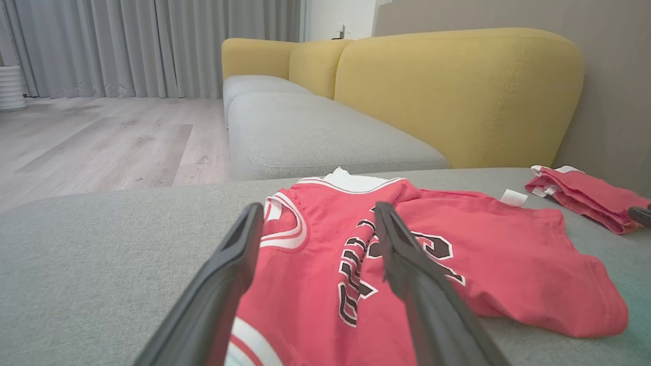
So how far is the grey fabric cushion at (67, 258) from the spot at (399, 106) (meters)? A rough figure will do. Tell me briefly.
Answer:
Best guess: 1.03 m.
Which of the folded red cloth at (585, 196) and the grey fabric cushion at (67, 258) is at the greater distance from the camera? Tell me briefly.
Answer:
The folded red cloth, it's more distant.
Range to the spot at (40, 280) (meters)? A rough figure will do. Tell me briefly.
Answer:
I'd estimate 0.21 m.
